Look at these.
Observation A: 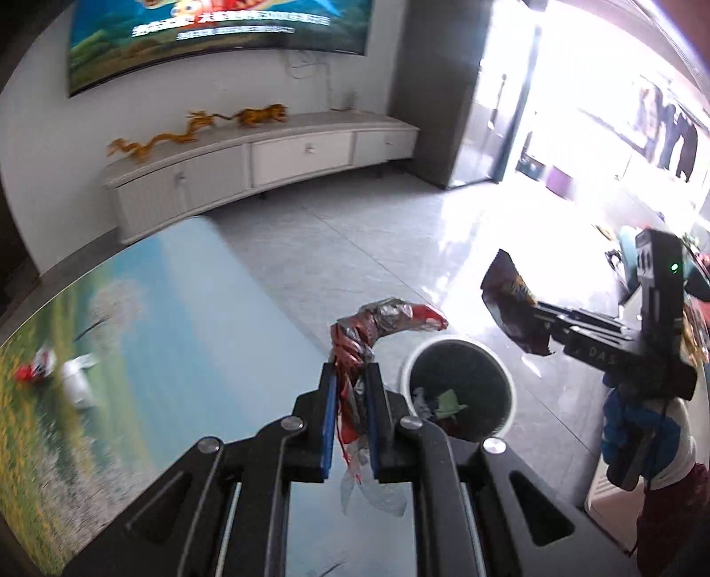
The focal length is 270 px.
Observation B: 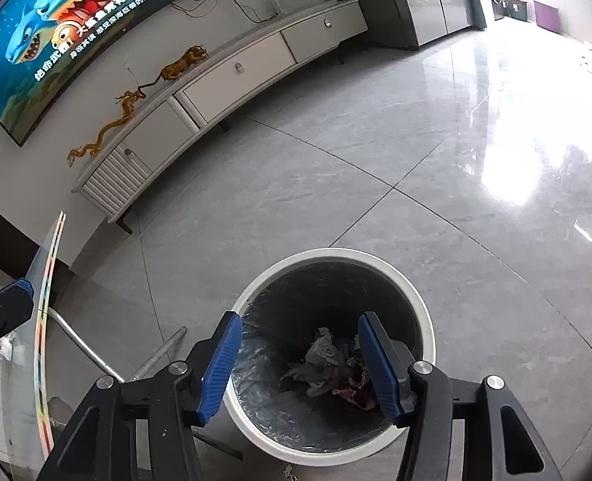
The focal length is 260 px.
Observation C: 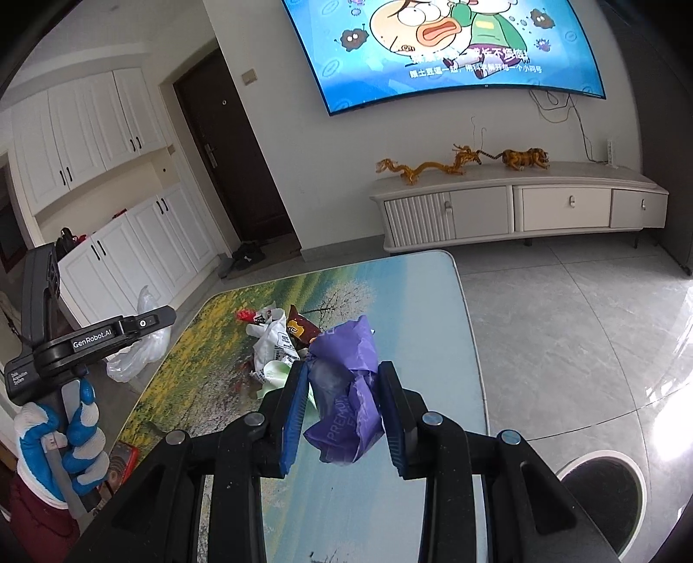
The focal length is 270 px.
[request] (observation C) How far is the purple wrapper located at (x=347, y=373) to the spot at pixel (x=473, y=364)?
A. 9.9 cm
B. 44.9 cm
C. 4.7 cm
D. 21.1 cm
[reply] D
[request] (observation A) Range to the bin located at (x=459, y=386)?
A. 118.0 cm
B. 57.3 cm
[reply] B
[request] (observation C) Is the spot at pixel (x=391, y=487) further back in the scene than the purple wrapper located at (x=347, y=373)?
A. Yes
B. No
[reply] A
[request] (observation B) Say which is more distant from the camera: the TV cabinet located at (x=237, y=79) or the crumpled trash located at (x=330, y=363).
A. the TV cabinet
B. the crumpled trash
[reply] A
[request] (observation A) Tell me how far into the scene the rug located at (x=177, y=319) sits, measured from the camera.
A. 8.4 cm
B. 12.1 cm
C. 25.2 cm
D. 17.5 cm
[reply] C
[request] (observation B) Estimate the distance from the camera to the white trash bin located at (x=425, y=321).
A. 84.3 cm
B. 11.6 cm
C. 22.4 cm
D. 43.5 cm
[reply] C
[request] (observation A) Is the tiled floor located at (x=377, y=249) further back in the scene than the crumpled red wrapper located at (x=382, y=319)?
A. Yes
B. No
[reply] A
